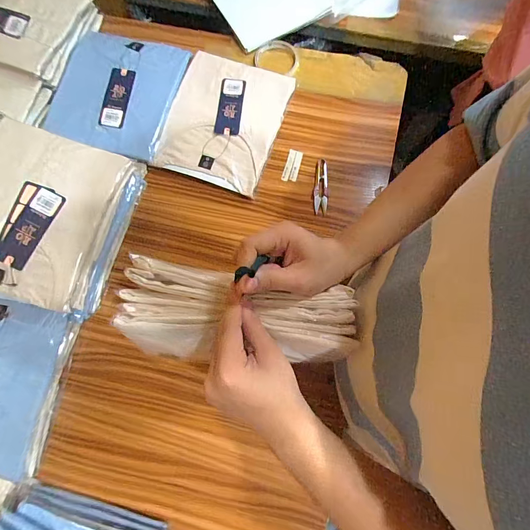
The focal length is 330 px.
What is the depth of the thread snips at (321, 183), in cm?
59.6
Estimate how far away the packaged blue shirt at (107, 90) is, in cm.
62.2
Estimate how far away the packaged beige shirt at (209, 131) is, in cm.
61.6
